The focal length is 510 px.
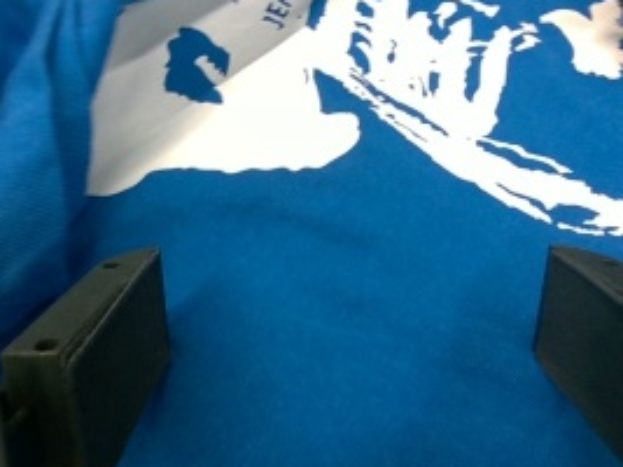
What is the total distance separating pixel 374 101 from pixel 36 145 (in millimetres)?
83

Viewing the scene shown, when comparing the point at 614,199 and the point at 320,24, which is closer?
the point at 614,199

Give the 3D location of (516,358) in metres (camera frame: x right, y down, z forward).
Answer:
(0.036, 0.022, 0.089)

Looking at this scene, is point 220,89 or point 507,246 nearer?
point 507,246

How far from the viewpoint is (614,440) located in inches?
2.81

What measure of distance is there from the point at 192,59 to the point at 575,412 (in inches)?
5.02

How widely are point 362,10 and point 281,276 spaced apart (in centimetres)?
9.7

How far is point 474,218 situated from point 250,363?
62mm

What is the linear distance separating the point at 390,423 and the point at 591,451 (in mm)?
33

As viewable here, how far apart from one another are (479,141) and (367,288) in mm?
58

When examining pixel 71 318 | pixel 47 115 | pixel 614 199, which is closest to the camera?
pixel 71 318

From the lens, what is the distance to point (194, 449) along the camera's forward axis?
0.085 m

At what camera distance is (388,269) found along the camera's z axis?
0.346ft

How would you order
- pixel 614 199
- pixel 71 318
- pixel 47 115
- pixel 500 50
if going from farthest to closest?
pixel 500 50
pixel 614 199
pixel 47 115
pixel 71 318

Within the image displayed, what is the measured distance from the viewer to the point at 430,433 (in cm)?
8.7

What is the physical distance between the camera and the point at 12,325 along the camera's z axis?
0.303ft

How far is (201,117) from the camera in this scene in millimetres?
135

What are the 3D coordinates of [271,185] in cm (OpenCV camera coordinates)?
(-1.0, -1.2, 12.3)

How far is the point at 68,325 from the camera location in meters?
0.066

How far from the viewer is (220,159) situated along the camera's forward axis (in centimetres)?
12.7

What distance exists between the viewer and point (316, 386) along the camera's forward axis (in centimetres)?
9.4

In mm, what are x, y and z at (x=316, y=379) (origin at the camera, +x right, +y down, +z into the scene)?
(1, 27, 93)

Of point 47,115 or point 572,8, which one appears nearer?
point 47,115
